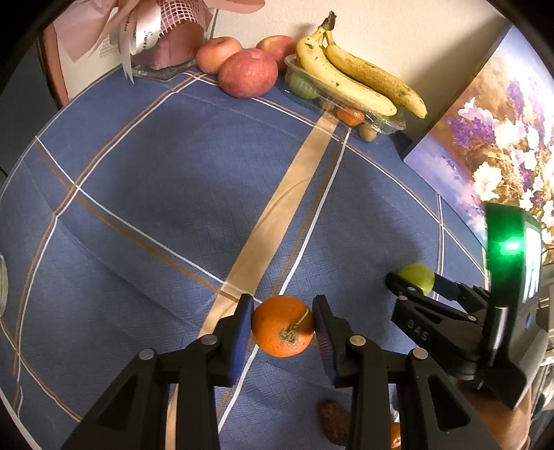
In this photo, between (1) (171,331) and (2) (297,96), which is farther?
(2) (297,96)

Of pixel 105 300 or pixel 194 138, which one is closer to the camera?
pixel 105 300

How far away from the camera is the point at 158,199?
0.160 metres

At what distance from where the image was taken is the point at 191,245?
6.21 inches

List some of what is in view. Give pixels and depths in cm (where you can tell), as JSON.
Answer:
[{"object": "glass vase", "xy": [166, 65]}, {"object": "plastic tray", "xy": [387, 121], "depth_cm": 22.1}, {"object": "white ribbon", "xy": [138, 37]}, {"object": "blue cloth", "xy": [155, 193], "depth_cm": 16.1}]

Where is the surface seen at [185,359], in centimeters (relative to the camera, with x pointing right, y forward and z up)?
(-3.3, 6.0, -4.0)

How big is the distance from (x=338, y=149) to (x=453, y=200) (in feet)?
0.799

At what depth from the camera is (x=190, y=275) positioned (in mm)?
151

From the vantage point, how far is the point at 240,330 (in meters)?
0.081

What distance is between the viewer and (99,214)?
0.139 m

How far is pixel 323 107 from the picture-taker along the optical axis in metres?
0.258

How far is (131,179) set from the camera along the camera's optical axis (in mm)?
157

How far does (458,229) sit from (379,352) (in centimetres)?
35.9

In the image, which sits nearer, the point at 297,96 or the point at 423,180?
the point at 297,96

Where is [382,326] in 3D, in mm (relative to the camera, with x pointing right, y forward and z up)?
(101, 183, -83)

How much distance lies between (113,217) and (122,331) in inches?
3.78

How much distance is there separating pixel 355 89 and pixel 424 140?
0.429 feet

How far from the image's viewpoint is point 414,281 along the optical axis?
17.5 centimetres
